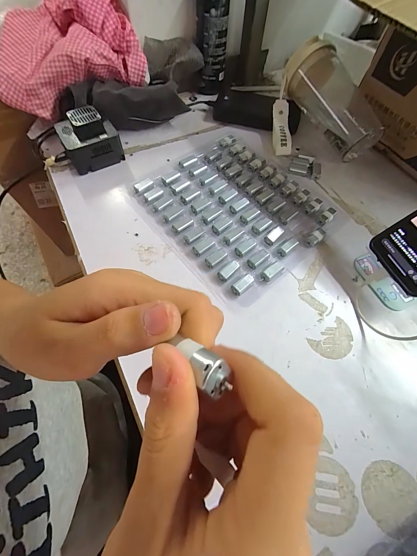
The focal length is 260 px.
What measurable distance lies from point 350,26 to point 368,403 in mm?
805

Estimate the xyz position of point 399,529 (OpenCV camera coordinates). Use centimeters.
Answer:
(16.4, 21.5, 22.1)

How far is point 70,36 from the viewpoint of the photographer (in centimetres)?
40.2

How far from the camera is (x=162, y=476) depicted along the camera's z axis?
7.7cm

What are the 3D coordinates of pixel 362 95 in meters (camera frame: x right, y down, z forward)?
(0.254, -0.301, 0.426)

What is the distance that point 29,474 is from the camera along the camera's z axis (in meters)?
0.189

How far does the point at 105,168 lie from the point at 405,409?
19.72 inches

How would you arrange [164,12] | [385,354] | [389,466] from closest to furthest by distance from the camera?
[389,466] < [385,354] < [164,12]

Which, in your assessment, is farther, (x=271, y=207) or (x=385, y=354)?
(x=271, y=207)

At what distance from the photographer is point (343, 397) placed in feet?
0.885

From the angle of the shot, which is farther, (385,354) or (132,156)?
(132,156)

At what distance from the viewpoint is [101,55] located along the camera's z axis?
40.1cm

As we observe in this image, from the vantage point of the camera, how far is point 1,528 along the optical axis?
0.157 meters

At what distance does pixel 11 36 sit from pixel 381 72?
1.929 feet

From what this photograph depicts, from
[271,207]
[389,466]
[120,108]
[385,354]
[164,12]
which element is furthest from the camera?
[164,12]

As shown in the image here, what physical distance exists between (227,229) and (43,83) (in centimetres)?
35.8

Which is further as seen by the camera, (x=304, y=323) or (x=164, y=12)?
(x=164, y=12)

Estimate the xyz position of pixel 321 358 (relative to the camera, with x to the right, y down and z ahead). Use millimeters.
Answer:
(126, 90, 287)

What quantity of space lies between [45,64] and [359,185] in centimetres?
51.5

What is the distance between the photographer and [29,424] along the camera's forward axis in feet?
0.688

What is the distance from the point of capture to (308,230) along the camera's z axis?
14.42 inches

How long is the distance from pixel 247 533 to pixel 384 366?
0.299 m

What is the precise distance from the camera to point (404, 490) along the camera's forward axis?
0.769ft
